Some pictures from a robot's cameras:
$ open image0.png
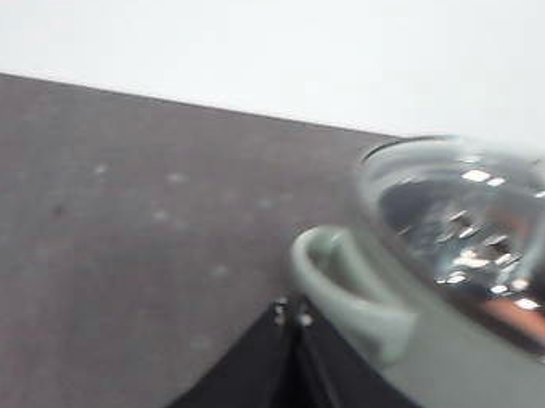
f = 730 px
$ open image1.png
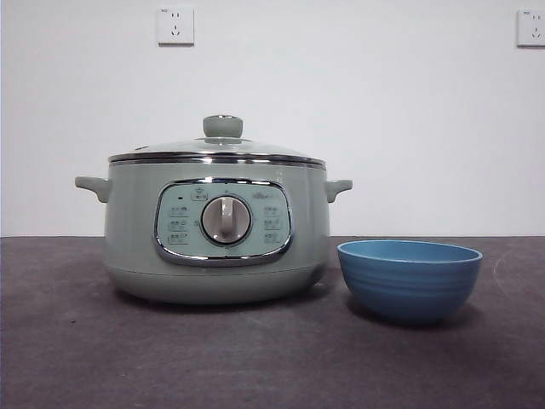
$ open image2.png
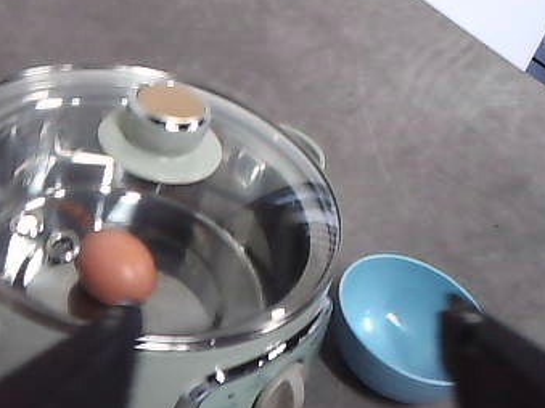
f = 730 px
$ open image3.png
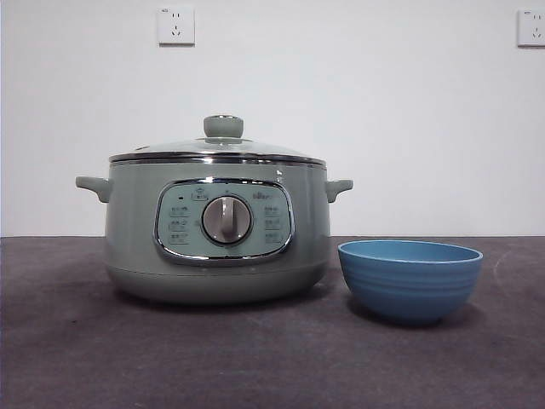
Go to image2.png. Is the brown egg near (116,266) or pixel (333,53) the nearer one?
The brown egg near (116,266).
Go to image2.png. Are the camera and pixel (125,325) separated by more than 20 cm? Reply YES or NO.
NO.
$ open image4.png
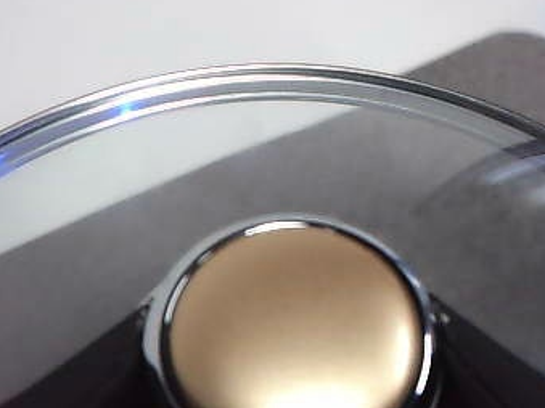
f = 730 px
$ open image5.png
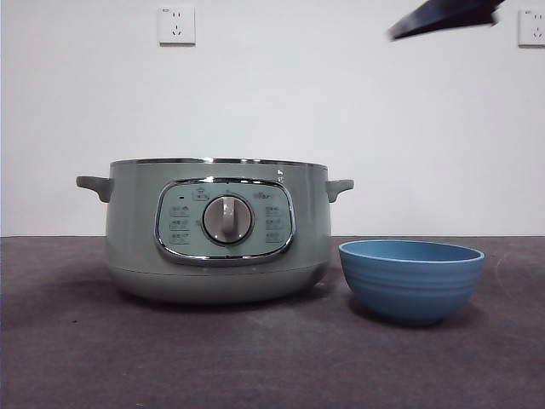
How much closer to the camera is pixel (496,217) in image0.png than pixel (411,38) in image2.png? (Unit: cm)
64.9 cm.
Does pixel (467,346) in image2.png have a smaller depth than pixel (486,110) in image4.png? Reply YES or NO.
YES.
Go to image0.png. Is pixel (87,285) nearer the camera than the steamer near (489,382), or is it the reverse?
The steamer near (489,382).
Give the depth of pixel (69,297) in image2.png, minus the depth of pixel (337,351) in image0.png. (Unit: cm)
38.6 cm.
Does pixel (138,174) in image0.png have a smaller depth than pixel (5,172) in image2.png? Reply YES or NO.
NO.
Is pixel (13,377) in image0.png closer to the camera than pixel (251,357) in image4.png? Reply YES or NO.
NO.
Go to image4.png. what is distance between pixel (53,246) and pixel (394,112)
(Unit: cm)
Around 49.9 cm.
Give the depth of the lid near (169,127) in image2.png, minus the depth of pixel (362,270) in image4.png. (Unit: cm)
28.7 cm.
